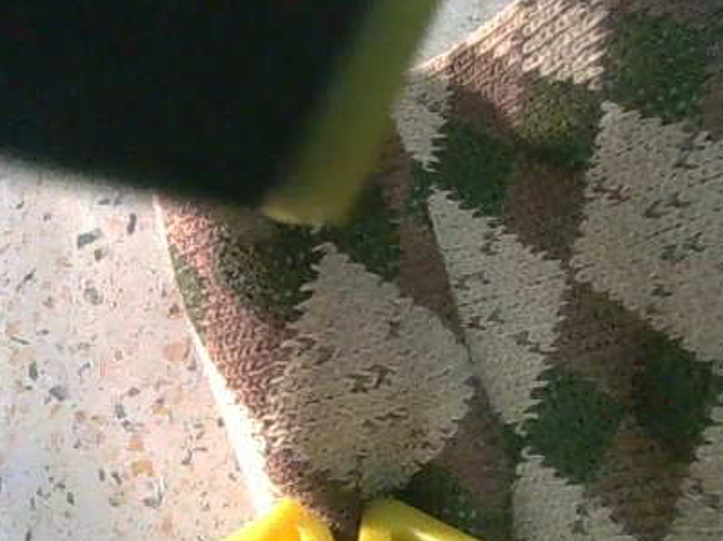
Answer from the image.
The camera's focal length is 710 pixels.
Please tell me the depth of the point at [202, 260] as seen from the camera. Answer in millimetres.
approx. 86 millimetres
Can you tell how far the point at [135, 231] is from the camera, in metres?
approx. 0.132 metres
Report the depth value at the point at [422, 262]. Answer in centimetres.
approx. 8.8 centimetres
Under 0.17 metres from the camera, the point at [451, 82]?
yes
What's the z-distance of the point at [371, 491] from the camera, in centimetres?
approx. 8.5 centimetres
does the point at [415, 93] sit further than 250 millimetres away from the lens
no
